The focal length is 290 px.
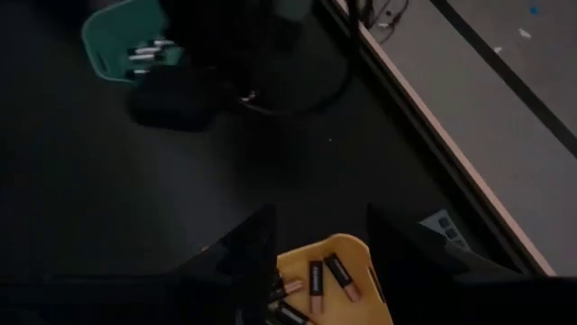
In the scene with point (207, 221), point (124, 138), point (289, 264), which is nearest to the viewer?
point (289, 264)

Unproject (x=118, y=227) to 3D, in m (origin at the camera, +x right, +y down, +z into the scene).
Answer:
(-0.189, 0.069, 0.322)

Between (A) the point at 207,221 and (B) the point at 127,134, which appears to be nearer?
(A) the point at 207,221

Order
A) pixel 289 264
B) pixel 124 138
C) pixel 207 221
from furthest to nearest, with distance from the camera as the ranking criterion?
pixel 124 138, pixel 207 221, pixel 289 264

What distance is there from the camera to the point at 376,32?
142.3 centimetres

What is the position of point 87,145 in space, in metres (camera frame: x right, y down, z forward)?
(-0.246, -0.022, 0.354)

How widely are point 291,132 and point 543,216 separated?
1284 millimetres

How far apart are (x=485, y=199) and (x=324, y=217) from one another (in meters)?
0.172

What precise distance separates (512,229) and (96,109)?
0.497 m

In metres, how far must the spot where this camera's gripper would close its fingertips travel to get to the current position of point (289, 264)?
0.198

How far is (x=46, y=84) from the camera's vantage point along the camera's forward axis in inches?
15.13

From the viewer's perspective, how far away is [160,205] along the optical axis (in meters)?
0.329

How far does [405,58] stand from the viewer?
137.6 centimetres

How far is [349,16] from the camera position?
392mm

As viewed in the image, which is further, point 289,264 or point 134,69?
point 134,69

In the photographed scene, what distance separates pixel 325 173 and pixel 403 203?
9.1 centimetres

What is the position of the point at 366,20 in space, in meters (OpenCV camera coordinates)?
(0.371, -0.706, 1.446)

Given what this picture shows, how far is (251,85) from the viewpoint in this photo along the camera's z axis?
37.8 centimetres

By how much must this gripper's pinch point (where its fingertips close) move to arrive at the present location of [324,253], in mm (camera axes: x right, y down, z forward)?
(22, 69, 180)

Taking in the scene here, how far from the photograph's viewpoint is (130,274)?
30.7cm

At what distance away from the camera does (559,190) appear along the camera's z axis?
1.175m

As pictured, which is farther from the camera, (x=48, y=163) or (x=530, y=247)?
(x=48, y=163)

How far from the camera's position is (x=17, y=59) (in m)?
0.398

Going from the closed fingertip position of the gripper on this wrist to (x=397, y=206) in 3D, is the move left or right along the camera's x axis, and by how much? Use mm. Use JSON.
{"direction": "right", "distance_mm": 106}

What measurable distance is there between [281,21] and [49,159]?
1.084 feet

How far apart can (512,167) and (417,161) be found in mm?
1157

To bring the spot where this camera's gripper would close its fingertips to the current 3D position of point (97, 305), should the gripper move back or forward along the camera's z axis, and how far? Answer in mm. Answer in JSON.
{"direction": "back", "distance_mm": 72}
